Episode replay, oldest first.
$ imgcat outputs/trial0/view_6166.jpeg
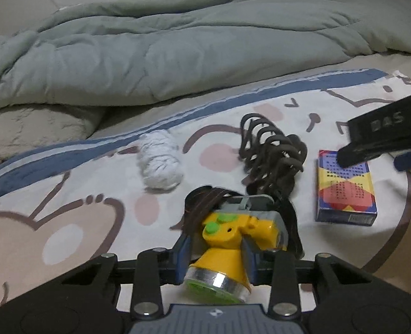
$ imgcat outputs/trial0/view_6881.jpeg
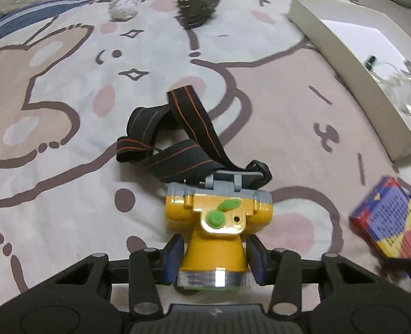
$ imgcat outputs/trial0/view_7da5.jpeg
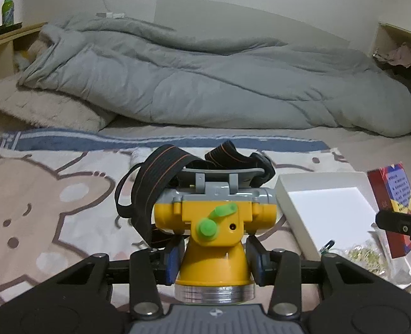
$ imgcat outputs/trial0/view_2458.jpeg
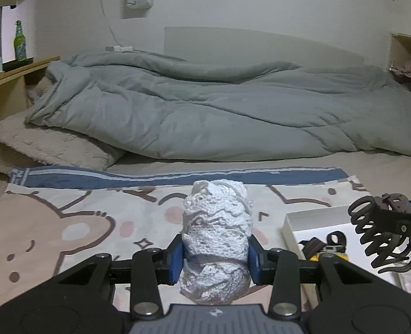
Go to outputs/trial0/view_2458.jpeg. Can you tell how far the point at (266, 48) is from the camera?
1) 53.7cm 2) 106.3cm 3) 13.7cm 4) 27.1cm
2) 106.3cm
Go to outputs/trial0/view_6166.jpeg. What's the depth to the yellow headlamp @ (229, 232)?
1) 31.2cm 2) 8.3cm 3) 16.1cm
3) 16.1cm
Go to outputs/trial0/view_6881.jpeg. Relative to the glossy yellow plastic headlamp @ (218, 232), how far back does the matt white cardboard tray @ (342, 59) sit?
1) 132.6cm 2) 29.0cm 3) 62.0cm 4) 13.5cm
4) 13.5cm
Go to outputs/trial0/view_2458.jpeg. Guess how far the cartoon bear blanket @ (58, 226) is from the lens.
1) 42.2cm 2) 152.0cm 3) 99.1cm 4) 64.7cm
1) 42.2cm
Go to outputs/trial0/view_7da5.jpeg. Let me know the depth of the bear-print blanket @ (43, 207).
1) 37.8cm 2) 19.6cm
1) 37.8cm
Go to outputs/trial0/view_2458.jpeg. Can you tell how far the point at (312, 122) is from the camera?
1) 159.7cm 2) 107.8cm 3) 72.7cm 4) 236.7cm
3) 72.7cm
